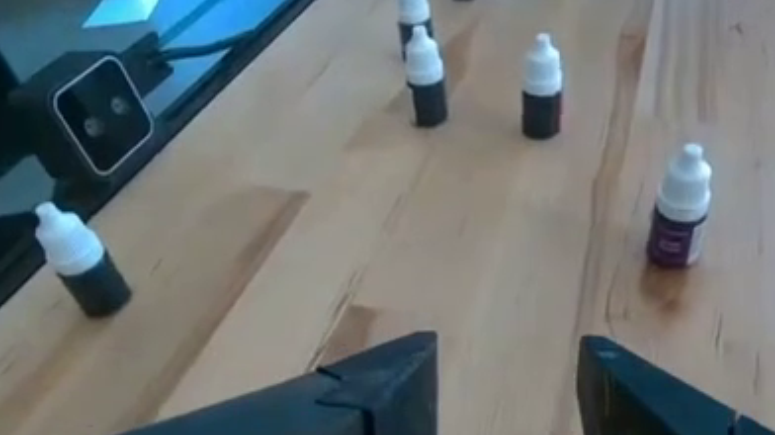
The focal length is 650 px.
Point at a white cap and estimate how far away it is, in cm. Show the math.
Position in the image: (72, 246)
Edge pixels: (35, 211), (91, 267)
Apparent size = sqrt((91 - 35)**2 + (267 - 211)**2) = 79 px
Real size ~ 2.6 cm
Depth = focal length * real size / apparent size = 650 * 2.6 / 79 = 21.4 cm
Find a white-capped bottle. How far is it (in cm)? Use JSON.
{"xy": [414, 2], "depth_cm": 35.0}
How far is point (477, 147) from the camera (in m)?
0.31
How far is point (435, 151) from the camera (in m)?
0.31
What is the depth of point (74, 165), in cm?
28.2
